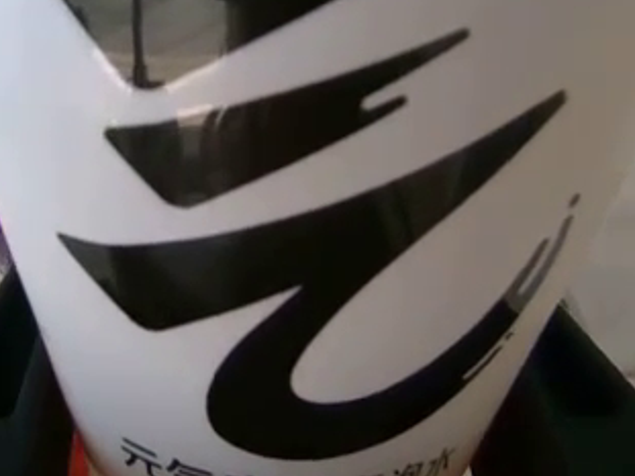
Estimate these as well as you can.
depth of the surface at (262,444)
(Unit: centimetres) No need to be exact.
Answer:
The camera is 7 centimetres from the surface at (262,444).
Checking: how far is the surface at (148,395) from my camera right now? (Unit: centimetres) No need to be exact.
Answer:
Somewhere near 7 centimetres.
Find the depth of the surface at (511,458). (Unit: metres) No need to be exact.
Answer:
Approximately 0.09 metres.
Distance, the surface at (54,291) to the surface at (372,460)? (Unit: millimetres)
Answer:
My estimate is 41 millimetres.
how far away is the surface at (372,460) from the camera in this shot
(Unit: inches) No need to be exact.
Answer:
3 inches.
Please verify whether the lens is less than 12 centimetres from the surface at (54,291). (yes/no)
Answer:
Yes.
